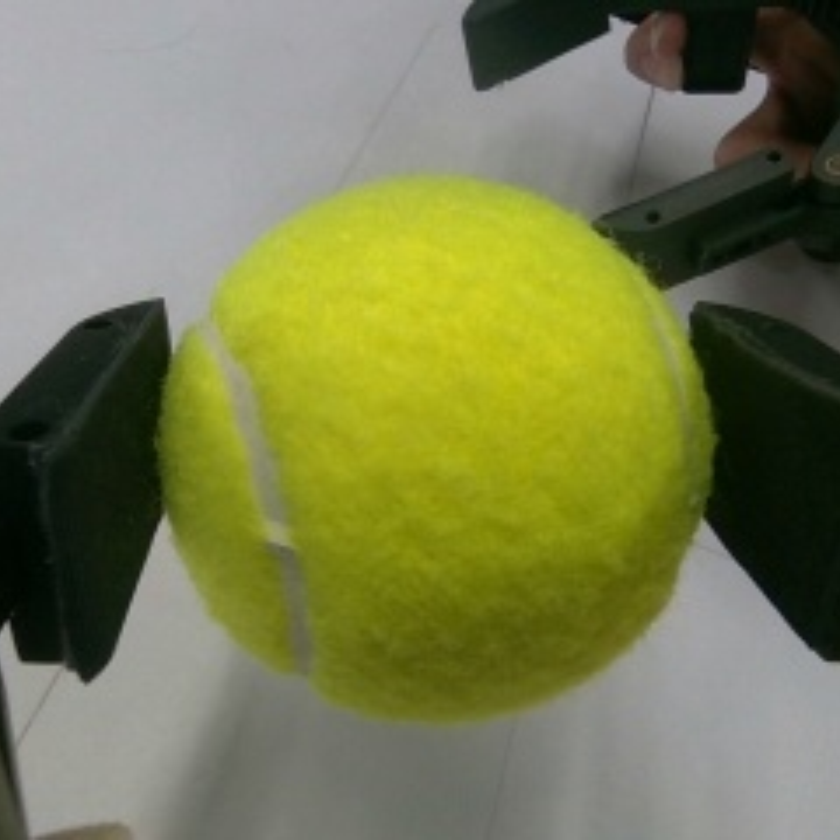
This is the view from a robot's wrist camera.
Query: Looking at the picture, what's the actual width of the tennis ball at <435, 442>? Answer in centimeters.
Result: 5.3 cm
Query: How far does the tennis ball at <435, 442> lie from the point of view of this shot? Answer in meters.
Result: 0.062 m
